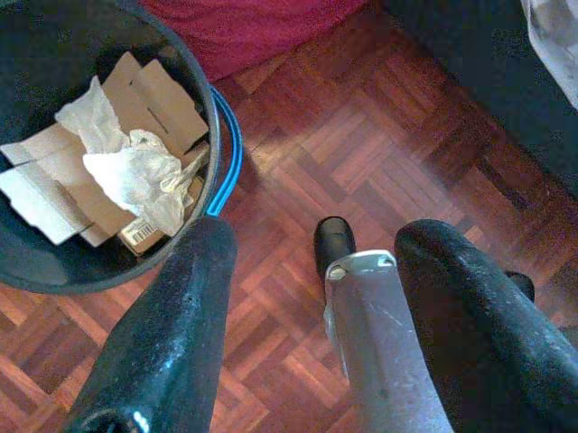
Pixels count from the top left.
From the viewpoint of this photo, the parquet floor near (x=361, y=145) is 63 cm away.
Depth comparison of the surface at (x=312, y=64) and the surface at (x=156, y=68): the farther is the surface at (x=312, y=64).
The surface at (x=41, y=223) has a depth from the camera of 44 cm.
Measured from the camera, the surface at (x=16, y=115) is 43 cm away.
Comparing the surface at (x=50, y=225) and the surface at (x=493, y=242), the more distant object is the surface at (x=493, y=242).
